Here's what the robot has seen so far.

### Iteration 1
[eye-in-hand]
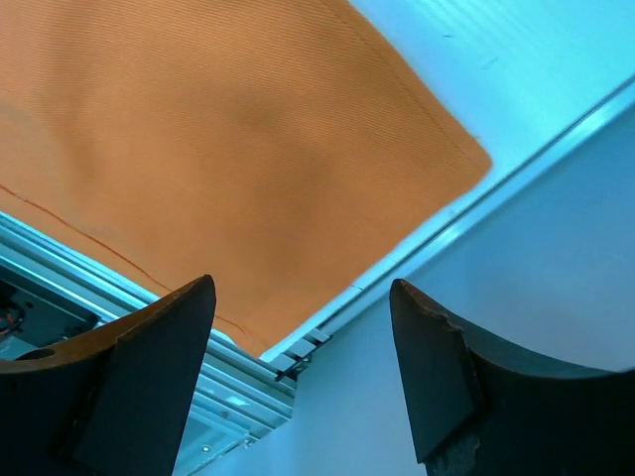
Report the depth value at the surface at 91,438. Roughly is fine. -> 7 cm

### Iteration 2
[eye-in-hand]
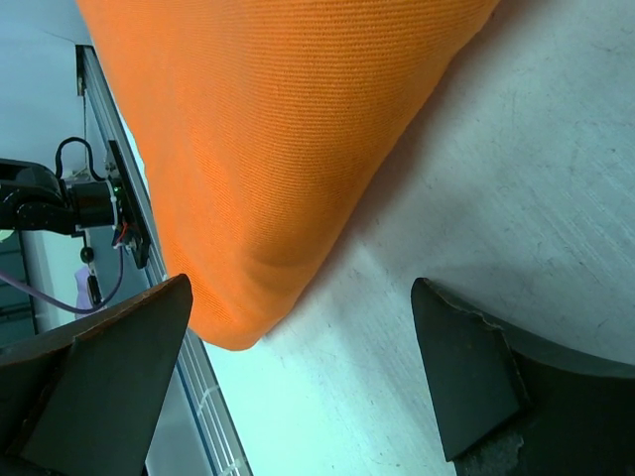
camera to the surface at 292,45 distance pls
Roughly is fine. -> 10 cm
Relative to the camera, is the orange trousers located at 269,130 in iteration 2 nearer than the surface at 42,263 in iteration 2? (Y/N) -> Y
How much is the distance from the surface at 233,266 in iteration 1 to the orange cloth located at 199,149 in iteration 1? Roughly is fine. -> 9 cm
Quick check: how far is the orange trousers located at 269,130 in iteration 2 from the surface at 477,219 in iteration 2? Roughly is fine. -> 7 cm
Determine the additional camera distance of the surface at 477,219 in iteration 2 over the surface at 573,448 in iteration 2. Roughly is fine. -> 6 cm
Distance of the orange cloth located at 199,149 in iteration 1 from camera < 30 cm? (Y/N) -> Y
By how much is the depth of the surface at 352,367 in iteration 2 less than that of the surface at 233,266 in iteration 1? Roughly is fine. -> 8 cm
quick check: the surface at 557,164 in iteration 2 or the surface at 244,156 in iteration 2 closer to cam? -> the surface at 557,164 in iteration 2
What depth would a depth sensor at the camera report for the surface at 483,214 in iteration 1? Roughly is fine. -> 24 cm
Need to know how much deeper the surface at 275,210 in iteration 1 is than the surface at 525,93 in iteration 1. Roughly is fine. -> 5 cm
